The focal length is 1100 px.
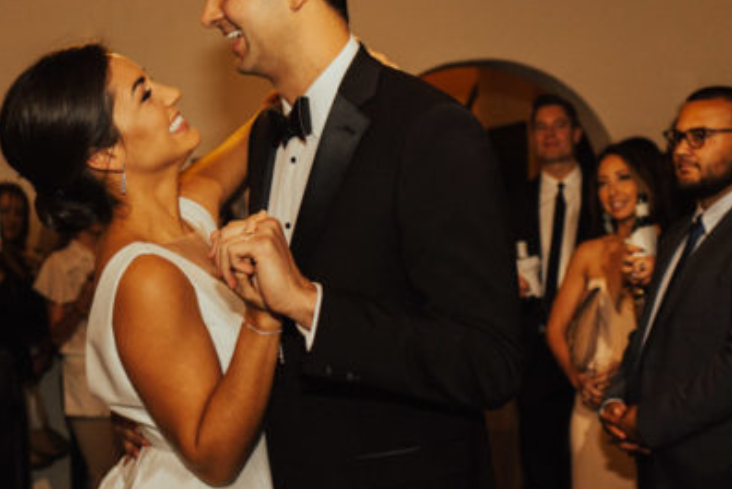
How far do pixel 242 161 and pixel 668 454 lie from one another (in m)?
1.43

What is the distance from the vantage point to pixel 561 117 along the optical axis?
17.4 feet

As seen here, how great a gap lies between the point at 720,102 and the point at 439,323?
1990mm

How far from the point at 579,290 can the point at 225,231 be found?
299 centimetres

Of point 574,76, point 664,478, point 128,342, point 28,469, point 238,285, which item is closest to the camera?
point 238,285

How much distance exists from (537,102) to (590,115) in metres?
1.40

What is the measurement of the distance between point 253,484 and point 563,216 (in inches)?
137

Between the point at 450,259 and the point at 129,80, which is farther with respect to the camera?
the point at 129,80

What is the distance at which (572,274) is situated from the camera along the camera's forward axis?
431cm

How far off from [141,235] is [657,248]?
207 cm

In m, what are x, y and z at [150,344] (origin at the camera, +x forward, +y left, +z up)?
(1.75, 0.35, -0.16)

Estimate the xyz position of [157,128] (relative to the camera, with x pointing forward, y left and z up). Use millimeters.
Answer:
(2005, 382, 212)

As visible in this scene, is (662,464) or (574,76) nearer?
(662,464)

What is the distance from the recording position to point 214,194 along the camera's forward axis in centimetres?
243

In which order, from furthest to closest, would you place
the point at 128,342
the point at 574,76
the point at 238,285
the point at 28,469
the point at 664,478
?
the point at 574,76, the point at 28,469, the point at 664,478, the point at 128,342, the point at 238,285

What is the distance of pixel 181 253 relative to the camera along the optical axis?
1.95 m

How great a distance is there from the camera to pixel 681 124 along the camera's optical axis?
3.30 meters

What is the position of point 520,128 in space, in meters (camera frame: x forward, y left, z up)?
(9.14, -1.26, 0.95)

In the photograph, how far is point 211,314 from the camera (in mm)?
1915

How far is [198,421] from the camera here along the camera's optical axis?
1.72 meters

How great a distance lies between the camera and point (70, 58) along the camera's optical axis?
1989 millimetres

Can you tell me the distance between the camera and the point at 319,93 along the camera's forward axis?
71.3 inches
